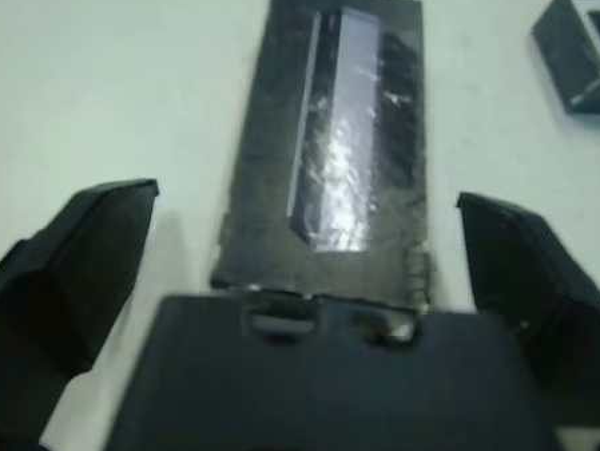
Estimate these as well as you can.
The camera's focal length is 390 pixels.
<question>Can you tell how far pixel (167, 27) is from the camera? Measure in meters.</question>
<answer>Roughly 0.171m.</answer>
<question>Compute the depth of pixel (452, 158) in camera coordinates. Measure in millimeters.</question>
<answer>Depth: 157mm.</answer>
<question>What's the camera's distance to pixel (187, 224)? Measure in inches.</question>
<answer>That's 5.5in.</answer>
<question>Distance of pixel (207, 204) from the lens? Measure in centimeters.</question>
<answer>It's roughly 14.3cm from the lens.</answer>
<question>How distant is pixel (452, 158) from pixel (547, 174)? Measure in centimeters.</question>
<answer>Just about 4.1cm.</answer>
